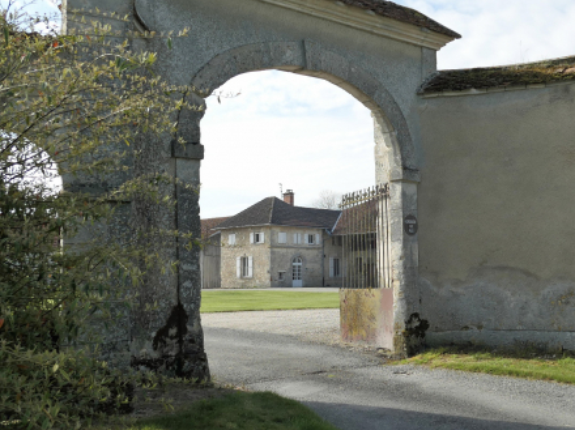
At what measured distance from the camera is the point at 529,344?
870cm

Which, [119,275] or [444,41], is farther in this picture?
[444,41]

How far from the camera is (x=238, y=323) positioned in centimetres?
1532

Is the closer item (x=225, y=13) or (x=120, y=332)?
(x=120, y=332)

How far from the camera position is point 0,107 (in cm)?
297

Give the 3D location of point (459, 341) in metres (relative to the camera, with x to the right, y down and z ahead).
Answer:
(2.55, 1.88, 9.11)

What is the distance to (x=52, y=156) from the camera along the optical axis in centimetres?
317

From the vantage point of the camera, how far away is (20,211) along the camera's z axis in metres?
3.06

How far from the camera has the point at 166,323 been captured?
6.69m

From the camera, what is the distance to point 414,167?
30.3 ft

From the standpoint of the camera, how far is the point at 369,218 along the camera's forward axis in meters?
10.1

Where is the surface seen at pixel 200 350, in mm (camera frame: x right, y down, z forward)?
(-936, 1474, 6804)

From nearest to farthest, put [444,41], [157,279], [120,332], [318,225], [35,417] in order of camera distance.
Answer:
[35,417], [120,332], [157,279], [444,41], [318,225]

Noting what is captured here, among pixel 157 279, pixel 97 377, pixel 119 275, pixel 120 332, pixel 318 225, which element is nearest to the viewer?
pixel 97 377

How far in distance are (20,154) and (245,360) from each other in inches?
262

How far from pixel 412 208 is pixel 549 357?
9.14 feet

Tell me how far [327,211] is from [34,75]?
44826 millimetres

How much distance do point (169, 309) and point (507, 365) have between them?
423 centimetres

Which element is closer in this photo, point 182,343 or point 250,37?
point 182,343

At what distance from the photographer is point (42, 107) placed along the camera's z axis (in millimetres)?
3021

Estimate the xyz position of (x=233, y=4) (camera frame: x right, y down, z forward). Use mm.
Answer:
(-661, -2591, 7769)

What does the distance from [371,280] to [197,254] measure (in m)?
4.01

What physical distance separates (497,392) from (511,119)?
4315 mm
